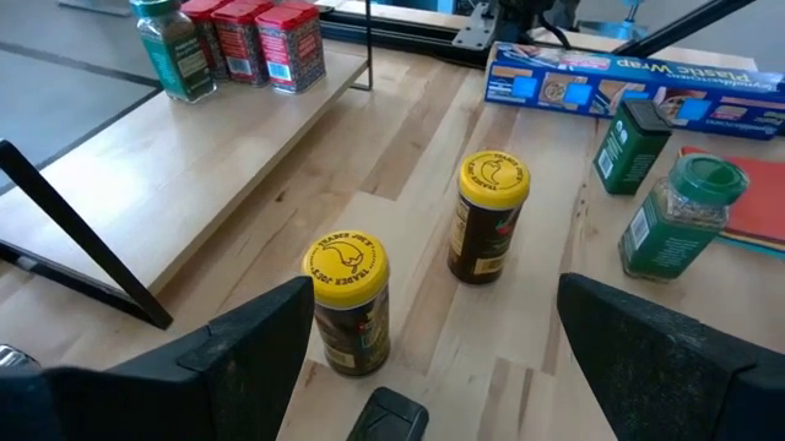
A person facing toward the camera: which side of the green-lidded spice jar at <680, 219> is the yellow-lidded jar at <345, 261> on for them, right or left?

right

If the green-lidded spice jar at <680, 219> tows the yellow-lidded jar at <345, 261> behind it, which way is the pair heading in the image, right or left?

right

